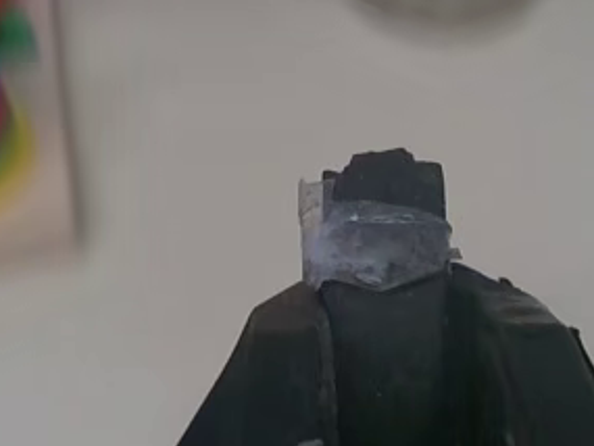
Input: How far is the spot at 259,384 from me, looking through this camera? A rough figure will do. Use a full sentence.
Output: The estimated depth of the spot at 259,384 from the camera is 7 cm.
Input: Say the depth of the spot at 430,384. A rough figure will do. Use a full sentence.
Output: As far as I can tell, the spot at 430,384 is 8 cm from the camera.
Input: Say whether the spot at 42,257 sits closer to the lens than the spot at 253,415 does.
Output: nope
Input: More than 3.7 cm between the camera and the spot at 309,413?
Output: yep
